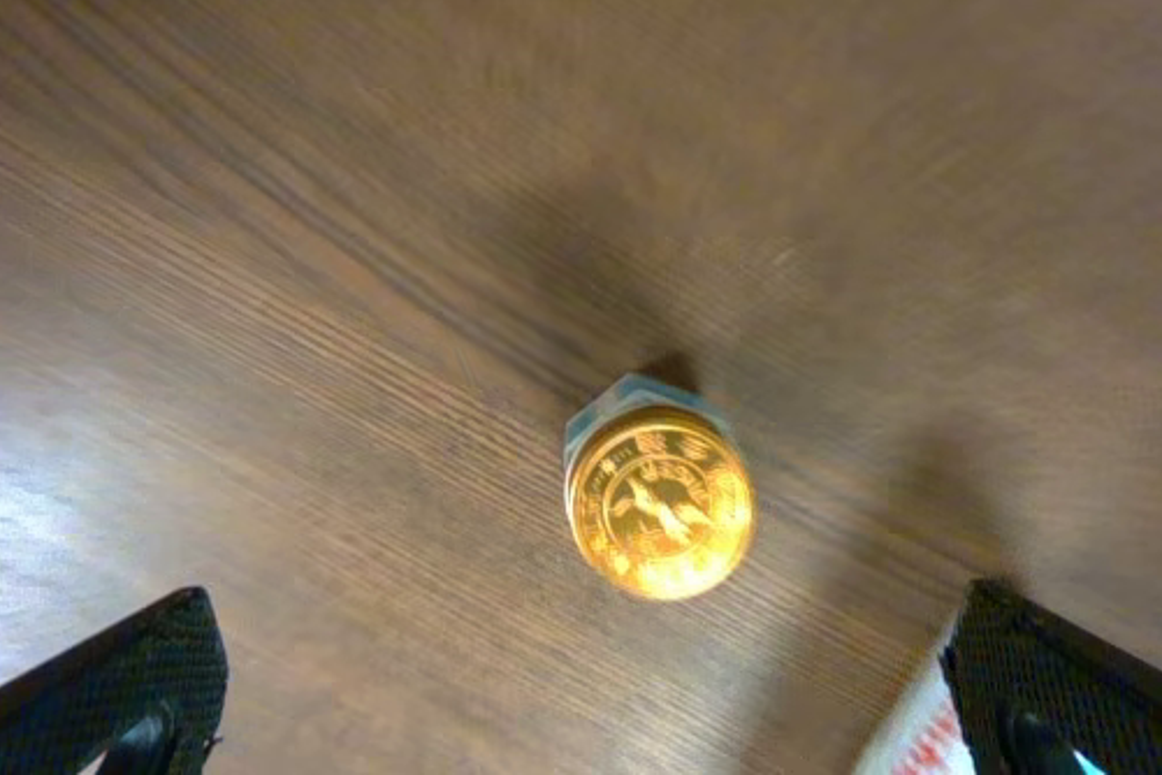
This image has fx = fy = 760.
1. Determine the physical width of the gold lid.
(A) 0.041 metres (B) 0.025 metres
A
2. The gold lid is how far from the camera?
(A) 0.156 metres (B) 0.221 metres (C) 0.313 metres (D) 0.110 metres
A
